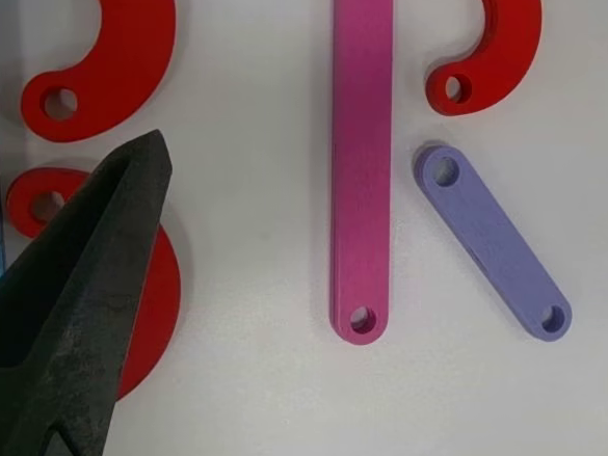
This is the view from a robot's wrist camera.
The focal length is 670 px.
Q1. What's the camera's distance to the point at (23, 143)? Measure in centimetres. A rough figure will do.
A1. 20 centimeters, roughly.

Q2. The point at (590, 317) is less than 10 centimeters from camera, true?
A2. No

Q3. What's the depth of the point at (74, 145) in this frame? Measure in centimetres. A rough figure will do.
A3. The point at (74, 145) sits about 20 centimeters away.

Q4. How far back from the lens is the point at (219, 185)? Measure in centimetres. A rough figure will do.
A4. The point at (219, 185) sits about 21 centimeters away.

